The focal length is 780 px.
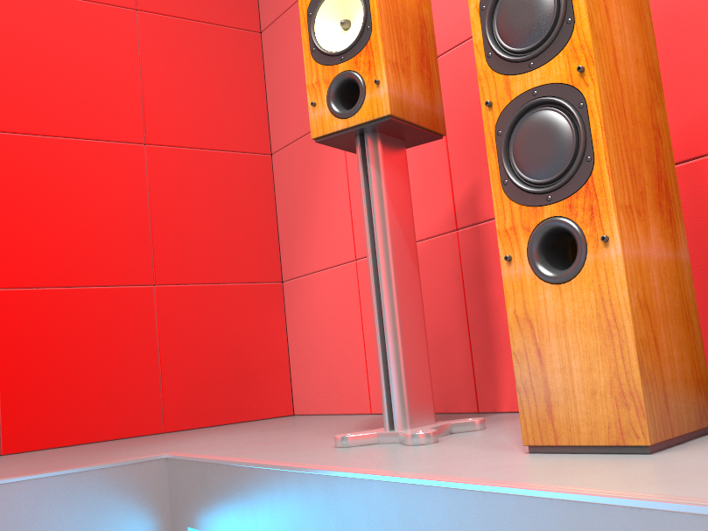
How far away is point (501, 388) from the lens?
6.56 ft

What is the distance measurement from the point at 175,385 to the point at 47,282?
21.2 inches

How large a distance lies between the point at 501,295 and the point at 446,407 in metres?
0.39

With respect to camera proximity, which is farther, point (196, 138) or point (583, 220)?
point (196, 138)

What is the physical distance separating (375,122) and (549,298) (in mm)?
588

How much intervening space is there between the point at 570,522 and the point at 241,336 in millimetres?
2099

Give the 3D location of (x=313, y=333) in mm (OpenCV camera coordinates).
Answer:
(-143, 243, 2767)

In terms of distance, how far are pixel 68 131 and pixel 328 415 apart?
129 centimetres

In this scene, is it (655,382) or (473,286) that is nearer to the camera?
(655,382)

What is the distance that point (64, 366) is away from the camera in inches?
97.0

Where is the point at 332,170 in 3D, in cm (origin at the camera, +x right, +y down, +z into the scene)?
(-7, -33, 266)

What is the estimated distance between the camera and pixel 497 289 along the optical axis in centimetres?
201

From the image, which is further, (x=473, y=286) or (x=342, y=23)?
(x=473, y=286)

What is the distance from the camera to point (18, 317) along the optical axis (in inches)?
95.0

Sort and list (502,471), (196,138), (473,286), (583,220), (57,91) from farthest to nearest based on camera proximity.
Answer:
(196,138)
(57,91)
(473,286)
(583,220)
(502,471)

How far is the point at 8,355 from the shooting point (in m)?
2.38

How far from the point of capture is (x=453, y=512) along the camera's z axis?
98 cm

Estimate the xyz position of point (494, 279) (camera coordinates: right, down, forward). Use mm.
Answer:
(366, 37, 2020)

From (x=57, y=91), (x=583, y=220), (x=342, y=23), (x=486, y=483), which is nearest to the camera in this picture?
(x=486, y=483)

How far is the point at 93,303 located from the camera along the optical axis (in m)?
2.55

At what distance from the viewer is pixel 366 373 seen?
98.4 inches

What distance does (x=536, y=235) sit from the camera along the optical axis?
116 centimetres

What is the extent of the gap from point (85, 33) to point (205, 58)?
438mm
